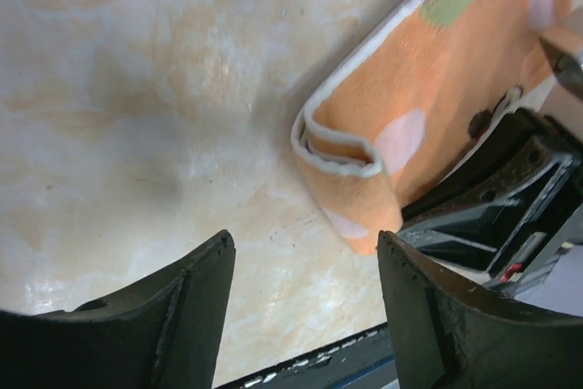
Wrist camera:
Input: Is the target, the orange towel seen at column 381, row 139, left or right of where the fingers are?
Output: right
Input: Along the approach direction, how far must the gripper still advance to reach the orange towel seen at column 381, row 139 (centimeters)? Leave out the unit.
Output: 7.2
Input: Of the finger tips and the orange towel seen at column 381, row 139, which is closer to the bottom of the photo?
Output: the finger tips
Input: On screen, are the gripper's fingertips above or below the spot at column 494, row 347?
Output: above
